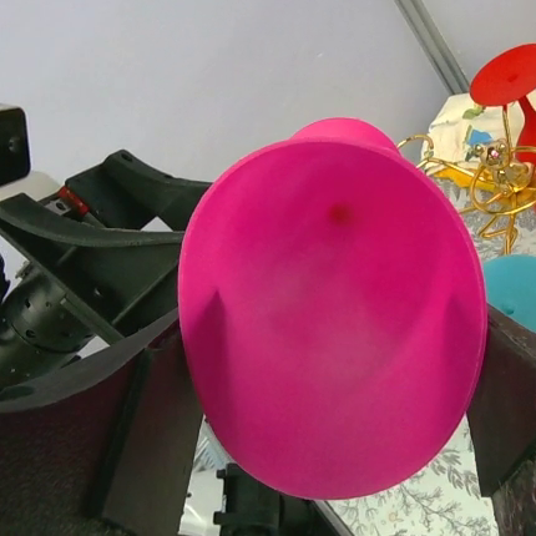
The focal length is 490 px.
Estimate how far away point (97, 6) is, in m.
0.616
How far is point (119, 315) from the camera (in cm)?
23.1
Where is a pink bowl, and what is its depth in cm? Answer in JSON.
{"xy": [334, 324], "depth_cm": 14.6}
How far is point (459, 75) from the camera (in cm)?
95.2
